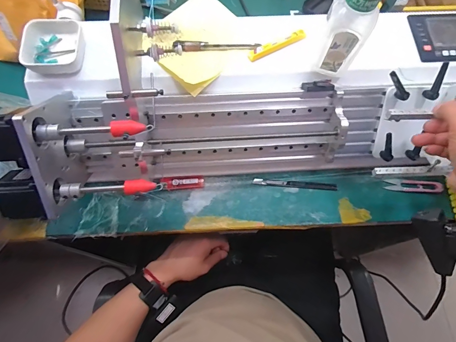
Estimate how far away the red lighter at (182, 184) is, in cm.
52.2
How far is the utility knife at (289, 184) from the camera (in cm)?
53.7
